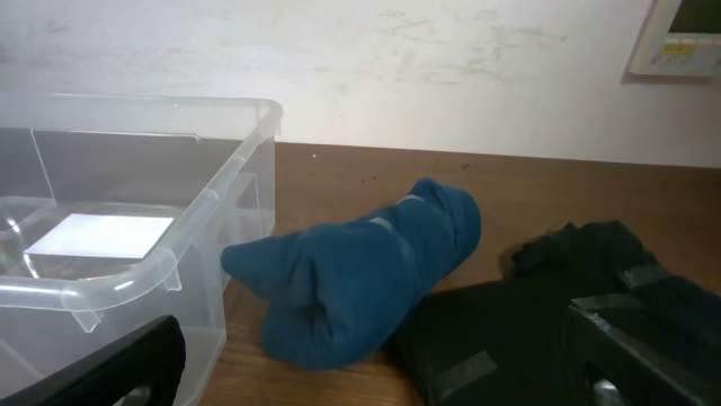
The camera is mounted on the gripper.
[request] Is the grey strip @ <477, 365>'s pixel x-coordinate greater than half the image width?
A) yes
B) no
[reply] A) yes
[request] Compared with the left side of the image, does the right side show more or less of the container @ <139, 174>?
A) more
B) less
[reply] B) less
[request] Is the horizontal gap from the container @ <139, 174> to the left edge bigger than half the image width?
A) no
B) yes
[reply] A) no
